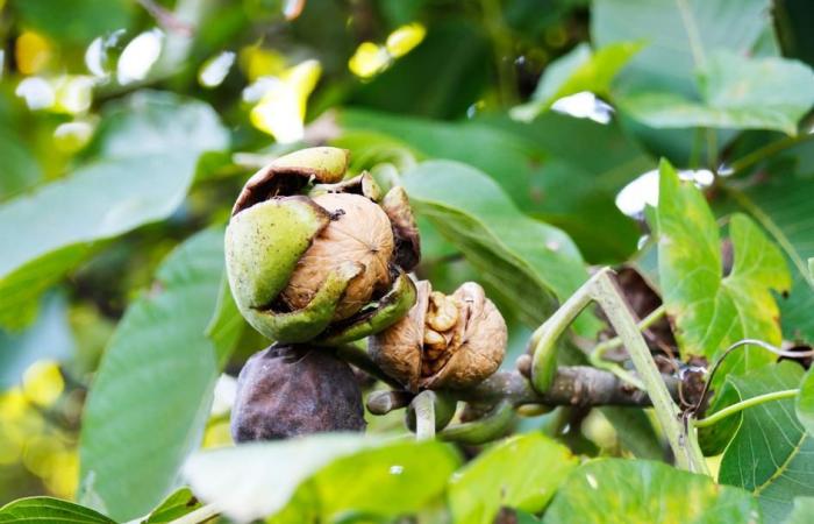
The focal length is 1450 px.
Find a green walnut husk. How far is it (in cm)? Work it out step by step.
Location: (321, 252)
Edge pixels: (244, 186), (400, 317)
Size in pixels = sqrt((400 - 244)^2 + (317 - 186)^2) = 204 px
Real size ≈ 5.1 cm
Depth = focal length * real size / size in pixels = 1450 * 5.1 / 204 = 36.2 cm
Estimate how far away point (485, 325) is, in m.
0.385
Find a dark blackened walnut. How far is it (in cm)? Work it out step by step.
Location: (295, 395)
Edge pixels: (235, 401), (359, 390)
Size in pixels = sqrt((359 - 235)^2 + (401 - 390)^2) = 124 px
Real size ≈ 3.2 cm
Depth = focal length * real size / size in pixels = 1450 * 3.2 / 124 = 37.4 cm
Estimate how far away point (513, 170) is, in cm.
60.7
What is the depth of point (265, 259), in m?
0.354
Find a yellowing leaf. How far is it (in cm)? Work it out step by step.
Location: (706, 282)
Edge pixels: (664, 161), (757, 366)
Size in pixels = sqrt((757 - 664)^2 + (366 - 161)^2) = 225 px
Real size ≈ 6.8 cm
Depth = focal length * real size / size in pixels = 1450 * 6.8 / 225 = 43.8 cm
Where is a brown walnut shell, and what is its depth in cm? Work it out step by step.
Location: (461, 342)
Edge pixels: (376, 361), (505, 326)
Size in pixels = sqrt((505 - 376)^2 + (361 - 326)^2) = 134 px
Real size ≈ 3.5 cm
Depth = focal length * real size / size in pixels = 1450 * 3.5 / 134 = 37.9 cm
